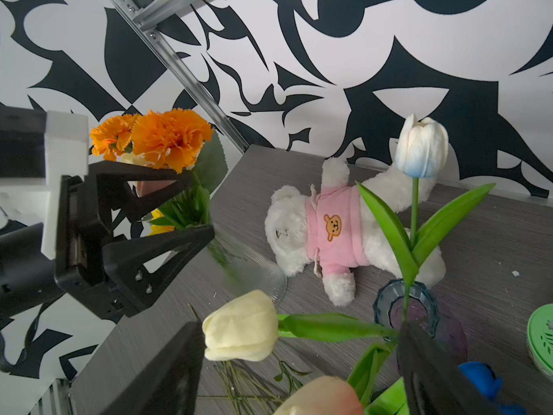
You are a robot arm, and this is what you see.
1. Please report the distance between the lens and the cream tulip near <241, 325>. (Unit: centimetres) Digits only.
15.2
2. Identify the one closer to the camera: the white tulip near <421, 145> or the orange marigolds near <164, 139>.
white tulip
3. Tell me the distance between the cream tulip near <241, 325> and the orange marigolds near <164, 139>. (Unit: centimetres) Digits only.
18.7
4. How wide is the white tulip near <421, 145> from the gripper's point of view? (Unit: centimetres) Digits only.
3.7
